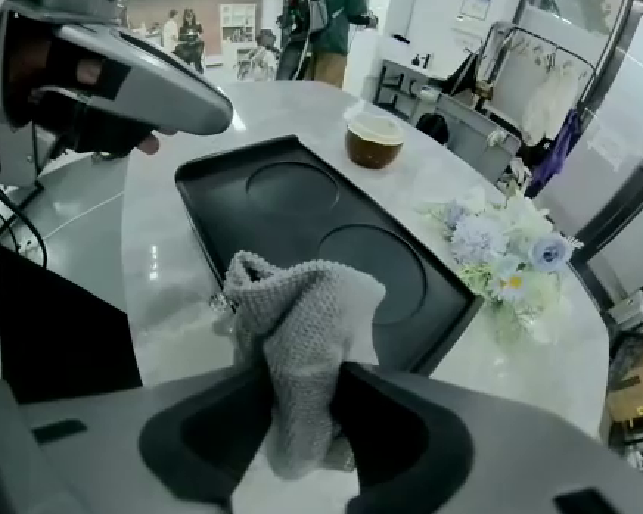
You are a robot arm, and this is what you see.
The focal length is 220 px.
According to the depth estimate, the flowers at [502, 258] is one hundred ninety-seven millimetres from the camera.
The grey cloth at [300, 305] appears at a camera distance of ninety-three millimetres.
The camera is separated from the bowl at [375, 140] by three hundred fifteen millimetres.
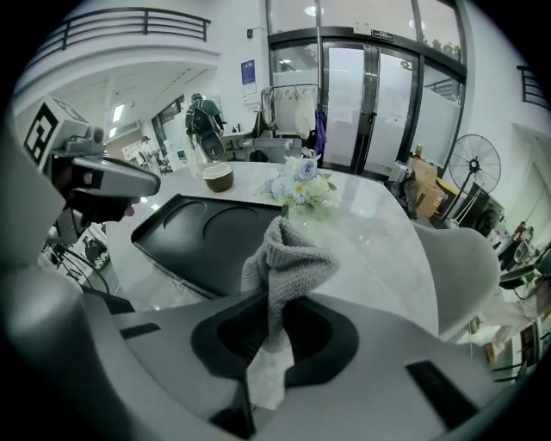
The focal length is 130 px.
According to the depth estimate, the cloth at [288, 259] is eighty-five millimetres from the camera.
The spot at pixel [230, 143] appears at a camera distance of two thousand four hundred ninety-one millimetres.
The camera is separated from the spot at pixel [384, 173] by two thousand six millimetres.
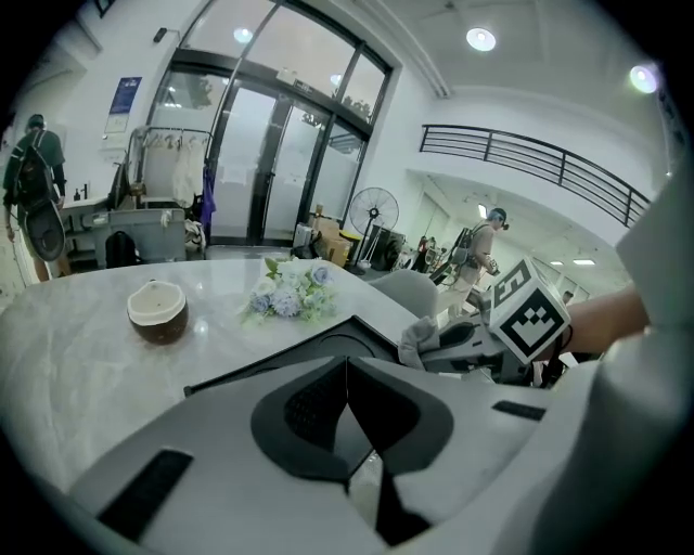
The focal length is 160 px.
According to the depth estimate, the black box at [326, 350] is two hundred six millimetres from the camera.
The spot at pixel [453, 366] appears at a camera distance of one hundred sixty-seven millimetres.
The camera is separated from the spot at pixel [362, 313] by four hundred thirty millimetres.
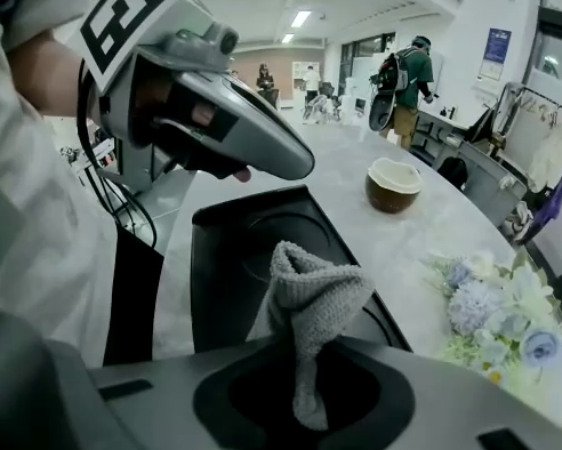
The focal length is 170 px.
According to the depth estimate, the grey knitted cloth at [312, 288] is eighty-six millimetres from the camera.
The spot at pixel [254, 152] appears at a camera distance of one hundred seven millimetres.
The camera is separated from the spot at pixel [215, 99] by eighty-four millimetres.
